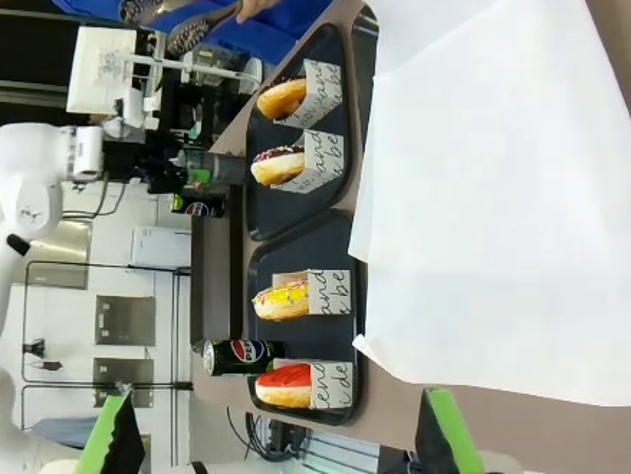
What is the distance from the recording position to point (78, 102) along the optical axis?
3.223m

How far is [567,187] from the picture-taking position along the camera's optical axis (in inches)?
13.55

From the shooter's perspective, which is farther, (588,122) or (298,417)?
(298,417)

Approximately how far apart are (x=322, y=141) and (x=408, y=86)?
0.162 metres

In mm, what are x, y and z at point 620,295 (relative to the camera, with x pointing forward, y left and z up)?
(289, -194, -34)

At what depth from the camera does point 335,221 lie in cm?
66.1

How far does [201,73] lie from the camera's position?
394.8 centimetres

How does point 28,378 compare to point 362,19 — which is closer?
point 362,19

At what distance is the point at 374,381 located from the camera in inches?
22.00

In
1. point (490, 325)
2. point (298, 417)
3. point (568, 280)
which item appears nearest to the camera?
point (568, 280)

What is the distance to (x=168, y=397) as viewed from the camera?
4.042 metres

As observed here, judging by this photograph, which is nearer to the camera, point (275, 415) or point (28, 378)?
point (275, 415)

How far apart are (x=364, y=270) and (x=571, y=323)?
293 mm

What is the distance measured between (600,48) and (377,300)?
0.315 m

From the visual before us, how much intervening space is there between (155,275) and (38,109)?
1.842m

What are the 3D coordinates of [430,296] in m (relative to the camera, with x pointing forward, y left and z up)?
(0.461, -0.104, -0.053)

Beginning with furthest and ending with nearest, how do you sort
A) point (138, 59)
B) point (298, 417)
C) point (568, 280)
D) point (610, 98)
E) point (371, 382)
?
point (138, 59) → point (298, 417) → point (371, 382) → point (568, 280) → point (610, 98)

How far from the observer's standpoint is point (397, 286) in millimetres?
497

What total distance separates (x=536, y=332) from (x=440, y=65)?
27.0 centimetres

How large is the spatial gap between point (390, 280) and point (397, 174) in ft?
0.338

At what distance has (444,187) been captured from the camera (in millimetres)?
448

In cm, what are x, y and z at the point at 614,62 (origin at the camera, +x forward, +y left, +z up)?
(32.3, -22.1, 12.8)

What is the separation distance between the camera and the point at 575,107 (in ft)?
1.104
